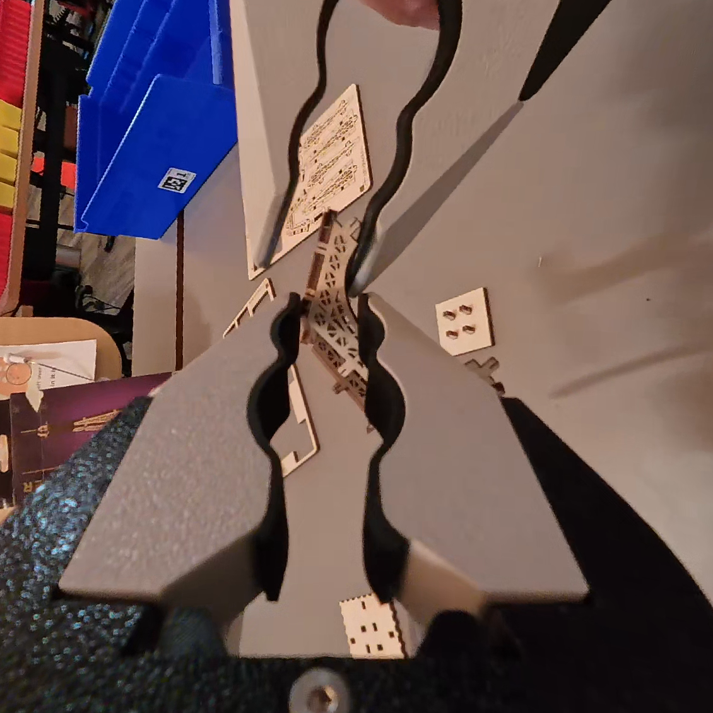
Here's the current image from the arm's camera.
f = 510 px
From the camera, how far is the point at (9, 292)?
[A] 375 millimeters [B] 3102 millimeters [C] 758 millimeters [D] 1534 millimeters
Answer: [D]
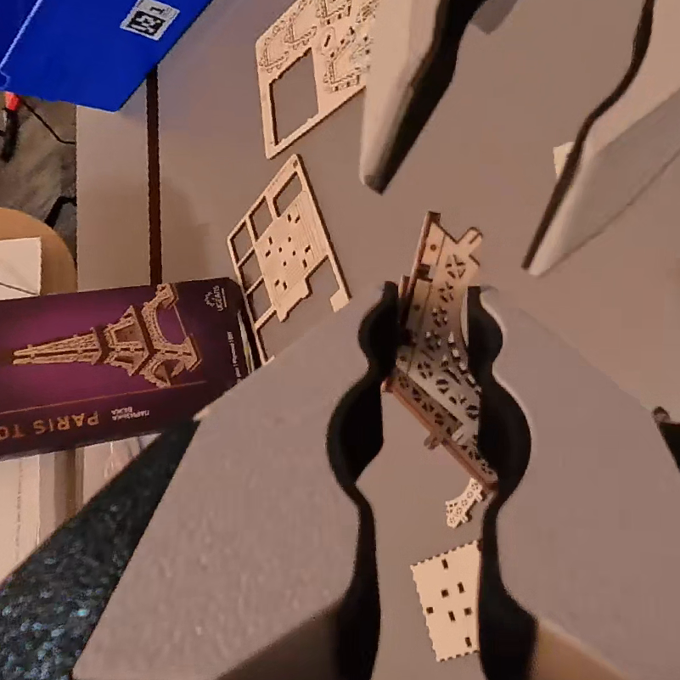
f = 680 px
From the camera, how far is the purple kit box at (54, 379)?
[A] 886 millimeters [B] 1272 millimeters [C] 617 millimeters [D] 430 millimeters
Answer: [D]
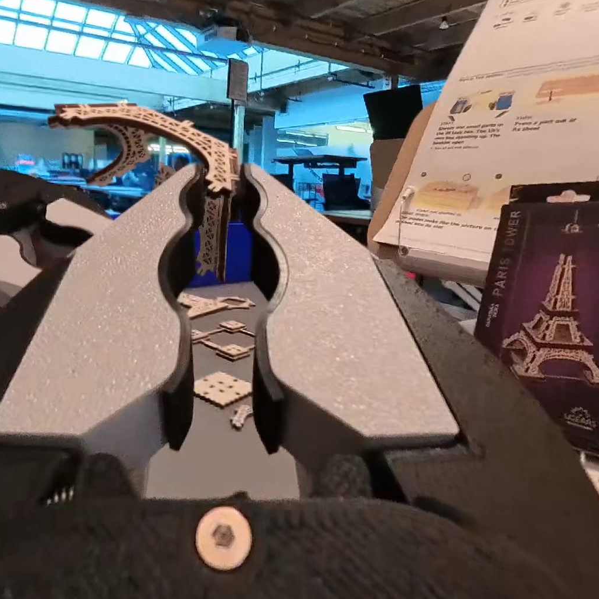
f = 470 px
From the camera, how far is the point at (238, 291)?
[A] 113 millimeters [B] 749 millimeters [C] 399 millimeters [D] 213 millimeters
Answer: [B]
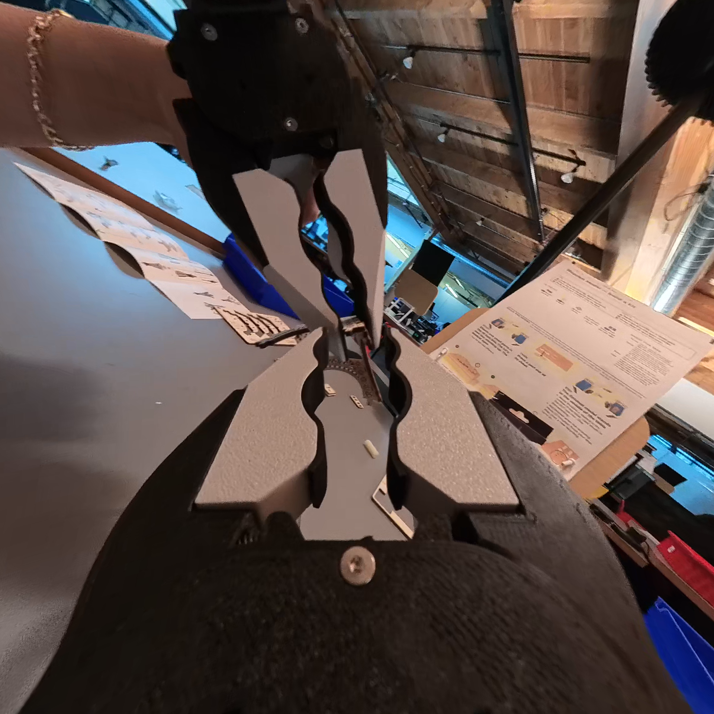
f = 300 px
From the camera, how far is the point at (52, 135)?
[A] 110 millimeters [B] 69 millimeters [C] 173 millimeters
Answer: [C]
